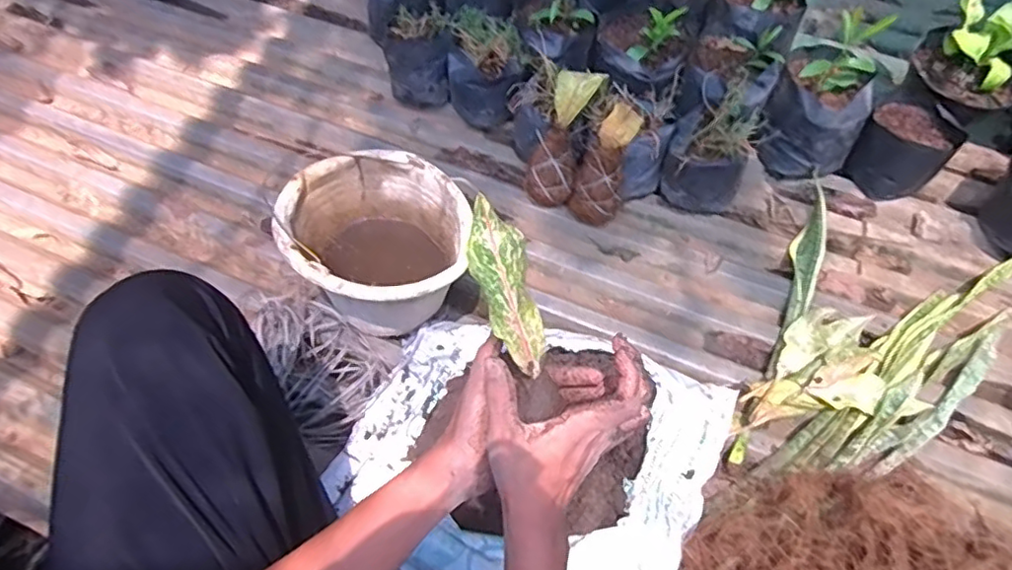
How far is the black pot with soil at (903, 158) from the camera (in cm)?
99.1
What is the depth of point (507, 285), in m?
0.445
